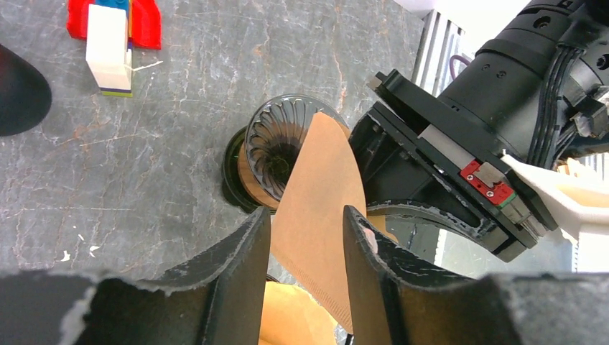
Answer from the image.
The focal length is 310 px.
the filter seen at 316,194 depth from viewpoint (millimeters): 183
straight-line distance the filter seen at 316,194 to the white block seen at 109,47 (millimeters): 279
true distance the point at 307,56 to the point at 485,104 (millimeters): 400
nearest to cam (the point at 307,56|the white block seen at 109,47): white block seen at 109,47
the point at 463,185 / the point at 458,302 distance (millimeters): 94
lens-to-point at 587,52 distance (millimeters): 123
the point at 463,185 distance to camera (millimeters): 122
the point at 485,104 camera depth (millimeters): 136
